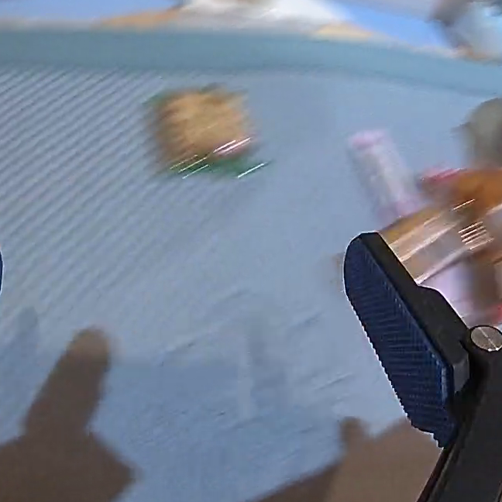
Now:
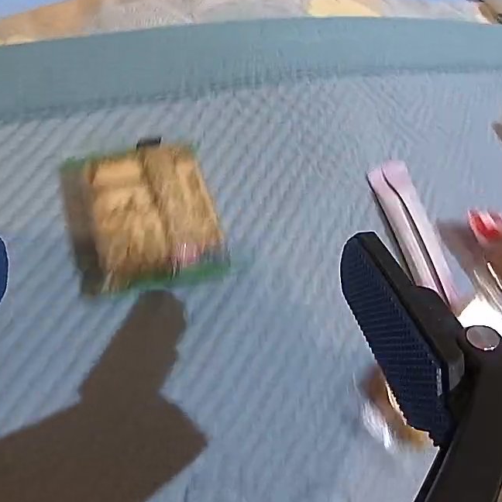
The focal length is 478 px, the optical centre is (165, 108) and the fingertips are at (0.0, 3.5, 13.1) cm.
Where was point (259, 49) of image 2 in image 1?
[286, 50]
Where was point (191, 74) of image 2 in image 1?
[237, 59]
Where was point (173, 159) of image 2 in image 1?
[224, 97]
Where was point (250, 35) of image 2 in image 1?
[280, 41]
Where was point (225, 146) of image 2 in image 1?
[257, 102]
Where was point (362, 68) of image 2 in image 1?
[361, 72]
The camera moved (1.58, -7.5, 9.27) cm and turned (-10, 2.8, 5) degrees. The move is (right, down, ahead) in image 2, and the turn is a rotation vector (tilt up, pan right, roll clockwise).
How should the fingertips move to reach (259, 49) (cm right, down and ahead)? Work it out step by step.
Match in image 1: (286, 50)
Lens distortion: small
Without the rotation = (286, 50) rotated by (10, -2.8, -5) degrees = (256, -46)
Disparity in y = -46 - 49 = -95 px
Pixels from centre = -46 - 108 = -154 px
Depth = (focal length · move down - pixels from centre · move ahead) / disparity = (478 · (-7.5) - (-154) · 9.27) / (-95) = (-3585 - (-1427.58)) / (-95) = -2157.42 / (-95) = 22.7 cm
Right of the camera = (x - centre x) · depth / focal length = (259 - 165) · 22.7 / 478 = 4.5 cm
Down from the camera = (y - centre y) · depth / focal length = (49 - 108) · 22.7 / 478 = -2.8 cm
From the fingertips = (right, down, depth) - fingertips = (4.5, -2.8, 22.7) - (0.0, 3.5, 13.1) = (4.5, -6.3, 9.6) cm
Would closing now pinch that exact spot? no
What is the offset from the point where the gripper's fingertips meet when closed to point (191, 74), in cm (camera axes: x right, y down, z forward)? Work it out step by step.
Match in image 1: (237, 59)
Lens distortion: small
Without the rotation = (237, 59) rotated by (10, -2.8, -5) degrees = (207, -32)
Disparity in y = -32 - 74 = -106 px
Pixels from centre = -32 - 108 = -140 px
Depth = (focal length · move down - pixels from centre · move ahead) / disparity = (478 · (-7.5) - (-140) · 9.27) / (-106) = (-3585 - (-1297.8)) / (-106) = -2287.2 / (-106) = 21.6 cm
Right of the camera = (x - centre x) · depth / focal length = (191 - 165) · 21.6 / 478 = 1.2 cm
Down from the camera = (y - centre y) · depth / focal length = (74 - 108) · 21.6 / 478 = -1.5 cm
From the fingertips = (right, down, depth) - fingertips = (1.2, -1.5, 21.6) - (0.0, 3.5, 13.1) = (1.2, -5.0, 8.5) cm
Would closing now pinch that exact spot? no
